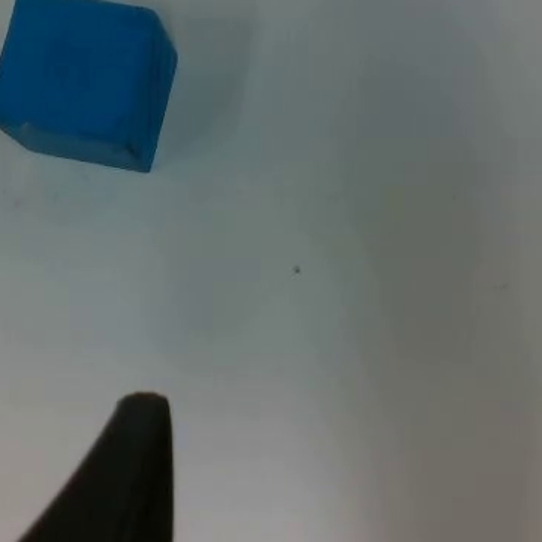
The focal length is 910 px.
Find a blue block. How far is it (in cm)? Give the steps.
Position in the image: (87, 66)
Opposite edges: (1, 58), (166, 98)
Apparent span = sqrt((166 - 1)^2 + (98 - 58)^2) = 170 px
Actual span ≈ 6.4 cm
Depth = focal length * actual span / apparent span = 910 * 6.4 / 170 = 34.3 cm
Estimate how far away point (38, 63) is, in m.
0.315
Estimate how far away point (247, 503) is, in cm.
32.8
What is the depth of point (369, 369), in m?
0.331
